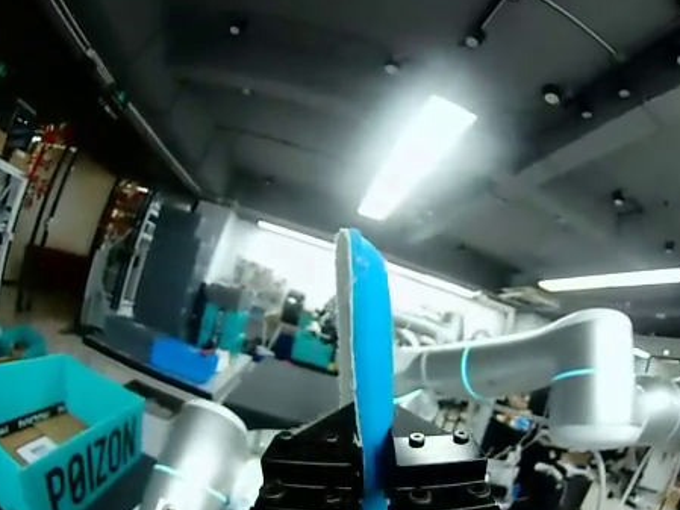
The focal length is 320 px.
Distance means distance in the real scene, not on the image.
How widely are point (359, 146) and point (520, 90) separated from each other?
178.2 cm

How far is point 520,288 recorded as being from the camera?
14.025 ft

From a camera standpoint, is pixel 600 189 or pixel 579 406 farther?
pixel 600 189

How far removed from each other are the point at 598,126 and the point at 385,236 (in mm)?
3436

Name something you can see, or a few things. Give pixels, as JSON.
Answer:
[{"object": "teal shoebox", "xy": [47, 450]}, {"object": "blue insole", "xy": [361, 359]}]

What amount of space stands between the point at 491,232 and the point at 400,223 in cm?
127.3

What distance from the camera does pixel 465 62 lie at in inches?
70.35

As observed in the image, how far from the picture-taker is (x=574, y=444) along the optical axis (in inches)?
9.94

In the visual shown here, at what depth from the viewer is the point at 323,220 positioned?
15.808 ft

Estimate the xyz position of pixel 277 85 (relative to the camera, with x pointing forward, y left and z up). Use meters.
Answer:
(2.678, 0.610, 1.601)

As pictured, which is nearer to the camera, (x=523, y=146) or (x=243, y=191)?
(x=523, y=146)

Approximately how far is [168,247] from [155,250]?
0.098 m

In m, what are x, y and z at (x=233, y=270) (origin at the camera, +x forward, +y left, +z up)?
(4.789, 1.649, -0.206)

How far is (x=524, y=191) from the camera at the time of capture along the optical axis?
7.597 feet

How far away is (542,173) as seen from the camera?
6.591 ft

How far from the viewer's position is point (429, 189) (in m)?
3.465

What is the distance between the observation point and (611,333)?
0.273m

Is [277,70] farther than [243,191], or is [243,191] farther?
[243,191]
